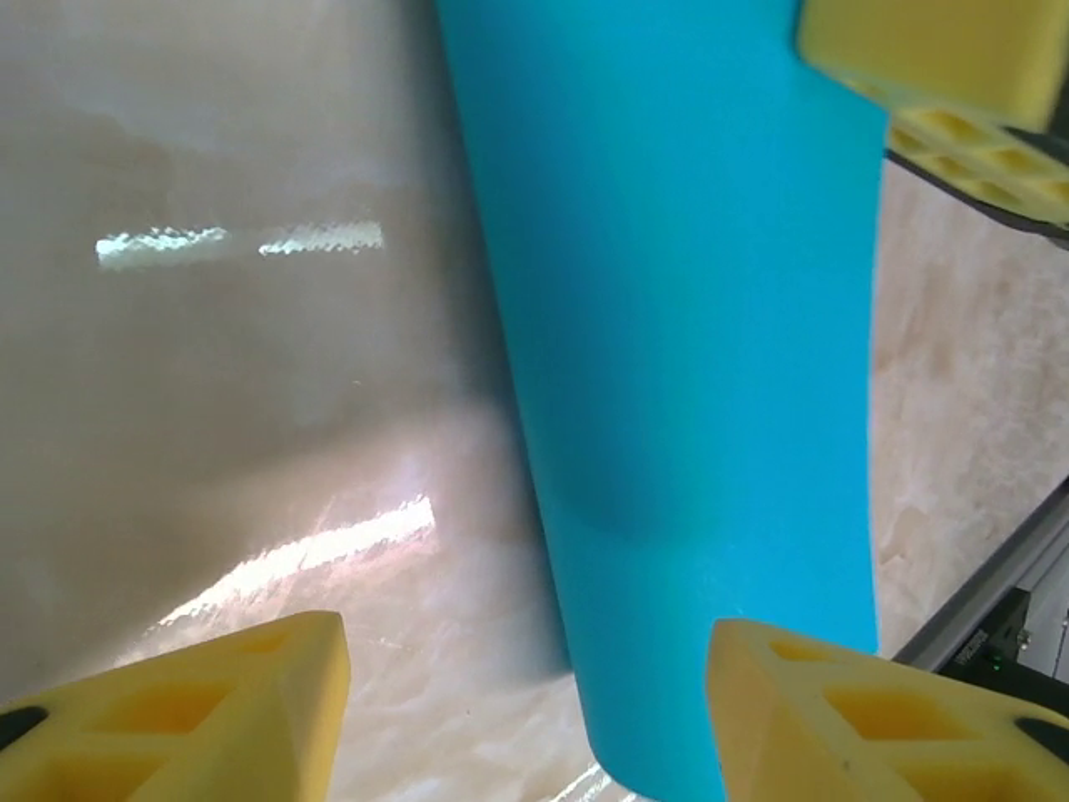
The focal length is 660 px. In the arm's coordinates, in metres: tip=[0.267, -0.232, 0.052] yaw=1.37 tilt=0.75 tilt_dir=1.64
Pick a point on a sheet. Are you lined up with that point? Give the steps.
Sheet: pixel (685, 335)
Spot straight below the gripper: (385, 546)
Error right in the image ≈ 0.036 m
Error up in the image ≈ 0.041 m
Image right, in the arm's axes = (cos(yaw), sin(yaw)) = (cos(1.37), sin(1.37)) = (0.199, 0.980)
Image up, in the arm's axes = (-sin(yaw), cos(yaw)) = (-0.980, 0.199)
Move = error right × image right + error up × image up = 0.036 × (0.199, 0.980) + 0.041 × (-0.980, 0.199) = (-0.033, 0.043) m
New position = tip + move = (0.267, -0.232) + (-0.033, 0.043) = (0.234, -0.189) m
Distance to move = √((-0.033)² + 0.043²) = 0.054 m
Lined up (within 0.02 m)? 0.054 ≥ 0.02, so no
